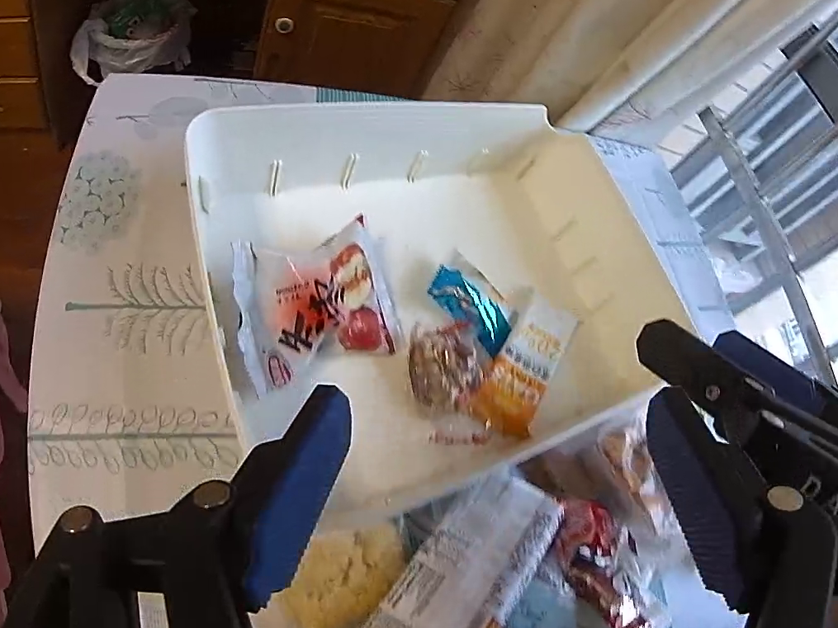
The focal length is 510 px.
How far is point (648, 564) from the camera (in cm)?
32.1
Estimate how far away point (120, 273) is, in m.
0.271
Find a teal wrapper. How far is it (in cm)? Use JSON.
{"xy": [471, 306], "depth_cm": 36.3}
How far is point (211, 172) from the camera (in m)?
0.300
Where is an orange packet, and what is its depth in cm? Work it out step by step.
Pixel: (525, 372)
Opposite edges: (497, 353), (551, 382)
Size in pixels = sqrt((551 - 497)^2 + (382 - 353)^2) = 61 px
Physical size: about 4.6 cm
Depth = focal length * physical size / size in pixels = 510 * 4.6 / 61 = 38.5 cm
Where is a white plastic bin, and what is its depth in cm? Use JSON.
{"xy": [365, 113], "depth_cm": 32.9}
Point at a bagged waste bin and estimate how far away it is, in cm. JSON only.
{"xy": [134, 35], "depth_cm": 86.1}
